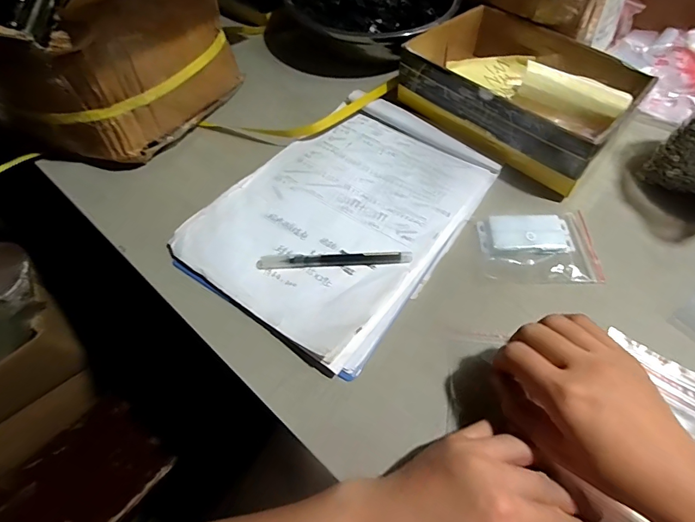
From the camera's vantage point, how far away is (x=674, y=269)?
1.253 ft

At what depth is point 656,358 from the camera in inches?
13.81

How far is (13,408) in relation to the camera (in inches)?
27.81

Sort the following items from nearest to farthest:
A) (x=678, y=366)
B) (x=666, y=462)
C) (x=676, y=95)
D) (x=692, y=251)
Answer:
(x=666, y=462), (x=678, y=366), (x=692, y=251), (x=676, y=95)

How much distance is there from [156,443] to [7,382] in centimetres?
24.3

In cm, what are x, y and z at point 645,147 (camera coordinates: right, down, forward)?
(36.3, -13.8, 47.4)

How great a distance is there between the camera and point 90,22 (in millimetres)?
376

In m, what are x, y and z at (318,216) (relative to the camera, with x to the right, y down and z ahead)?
(-0.027, -0.047, 0.438)

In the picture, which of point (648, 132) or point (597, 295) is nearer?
point (597, 295)

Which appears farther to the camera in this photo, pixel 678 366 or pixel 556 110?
pixel 556 110

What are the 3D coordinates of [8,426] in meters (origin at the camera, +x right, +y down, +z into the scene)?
(-0.536, 0.262, 0.758)

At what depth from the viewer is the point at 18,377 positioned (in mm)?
671

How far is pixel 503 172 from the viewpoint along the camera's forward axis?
468mm

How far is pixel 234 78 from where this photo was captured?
0.542 m

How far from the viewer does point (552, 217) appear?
0.417 meters

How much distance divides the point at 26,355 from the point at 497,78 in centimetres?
75.9

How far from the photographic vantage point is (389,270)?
15.55 inches

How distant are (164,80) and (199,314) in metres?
0.281

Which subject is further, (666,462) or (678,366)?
(678,366)

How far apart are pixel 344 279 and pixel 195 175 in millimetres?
250

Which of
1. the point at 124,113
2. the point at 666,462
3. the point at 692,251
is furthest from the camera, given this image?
the point at 124,113

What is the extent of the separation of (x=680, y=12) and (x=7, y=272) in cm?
106.7

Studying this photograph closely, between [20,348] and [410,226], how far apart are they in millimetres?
580
